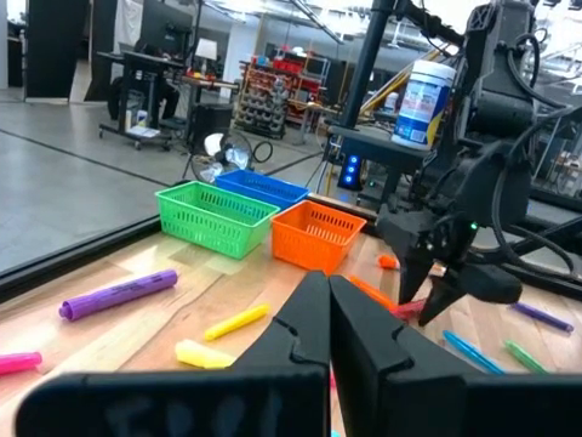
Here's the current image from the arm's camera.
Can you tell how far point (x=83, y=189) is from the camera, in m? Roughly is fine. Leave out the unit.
2.1

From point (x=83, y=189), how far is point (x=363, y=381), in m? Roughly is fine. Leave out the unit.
2.4

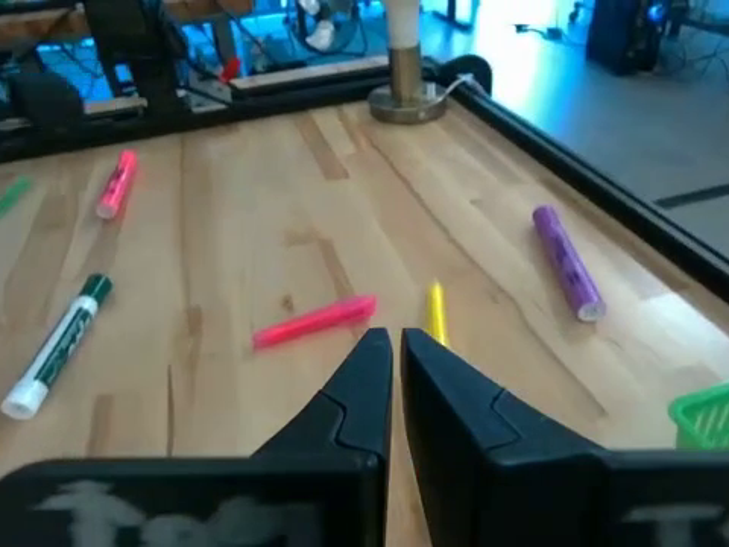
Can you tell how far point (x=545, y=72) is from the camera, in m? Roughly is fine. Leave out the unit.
3.2

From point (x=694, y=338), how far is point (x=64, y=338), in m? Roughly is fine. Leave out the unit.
0.4

